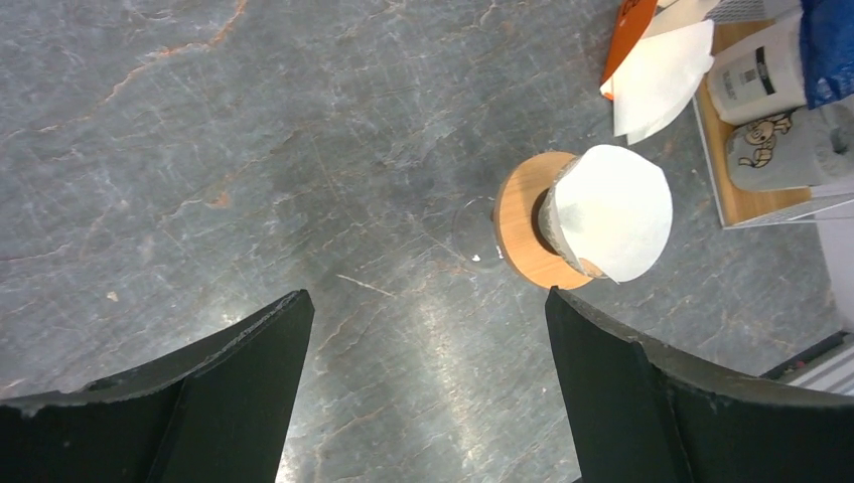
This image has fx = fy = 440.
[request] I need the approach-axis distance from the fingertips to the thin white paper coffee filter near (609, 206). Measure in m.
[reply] The fingertips would draw level with the thin white paper coffee filter near (609, 206) after a forward move of 0.138 m.
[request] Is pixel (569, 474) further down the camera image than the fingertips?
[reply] Yes.
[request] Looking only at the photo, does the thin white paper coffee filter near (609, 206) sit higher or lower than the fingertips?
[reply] In the photo, the thin white paper coffee filter near (609, 206) appears higher than the fingertips.
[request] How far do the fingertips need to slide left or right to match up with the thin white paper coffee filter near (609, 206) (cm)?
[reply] The lateral shift required before the jaws line up with the thin white paper coffee filter near (609, 206) is 12.9 cm to the right.
